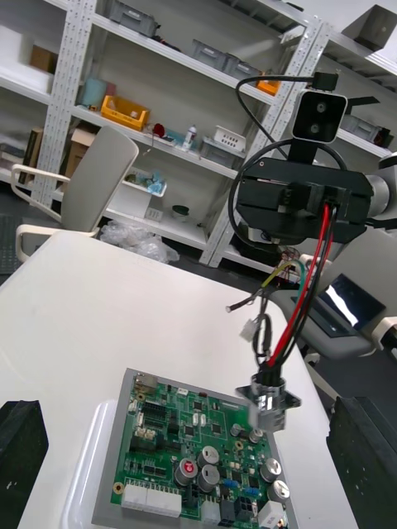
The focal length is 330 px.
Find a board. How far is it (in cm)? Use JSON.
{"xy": [157, 428], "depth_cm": 33.8}
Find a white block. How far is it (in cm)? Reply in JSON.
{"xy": [269, 515], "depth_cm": 28.4}
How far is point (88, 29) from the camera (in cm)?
211.6
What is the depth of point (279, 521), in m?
0.301
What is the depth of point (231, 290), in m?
1.034
